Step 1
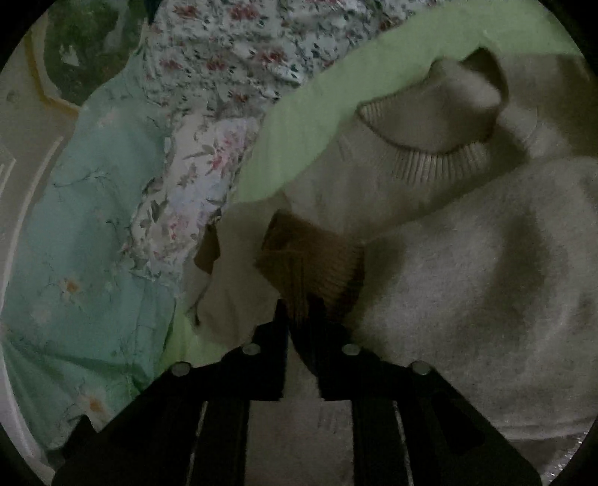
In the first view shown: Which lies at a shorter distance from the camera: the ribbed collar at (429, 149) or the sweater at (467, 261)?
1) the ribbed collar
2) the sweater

2

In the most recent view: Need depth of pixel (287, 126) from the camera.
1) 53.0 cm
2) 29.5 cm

2

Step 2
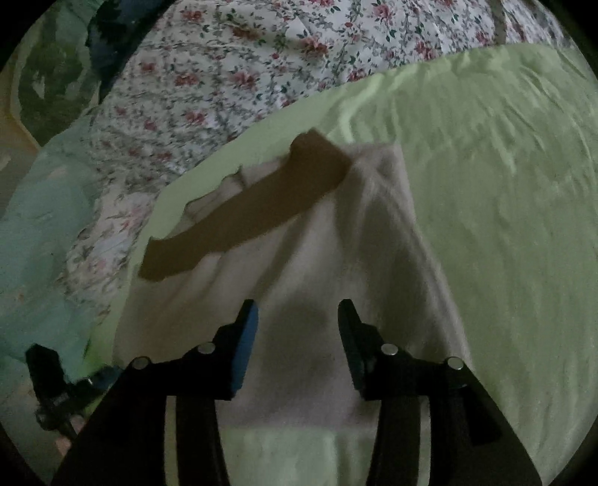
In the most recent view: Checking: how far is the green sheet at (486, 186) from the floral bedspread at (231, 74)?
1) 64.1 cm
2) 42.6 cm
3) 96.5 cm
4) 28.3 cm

2

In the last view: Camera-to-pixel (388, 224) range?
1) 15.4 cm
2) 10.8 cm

1

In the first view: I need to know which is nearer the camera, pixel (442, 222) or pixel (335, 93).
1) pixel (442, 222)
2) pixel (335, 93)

1

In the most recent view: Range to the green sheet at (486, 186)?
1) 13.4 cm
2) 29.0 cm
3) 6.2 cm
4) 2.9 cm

1

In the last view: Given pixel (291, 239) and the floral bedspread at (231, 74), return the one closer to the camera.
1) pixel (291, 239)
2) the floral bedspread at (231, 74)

1

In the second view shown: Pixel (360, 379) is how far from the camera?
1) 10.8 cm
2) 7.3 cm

2

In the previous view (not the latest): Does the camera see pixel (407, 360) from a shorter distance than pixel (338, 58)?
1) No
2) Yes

2

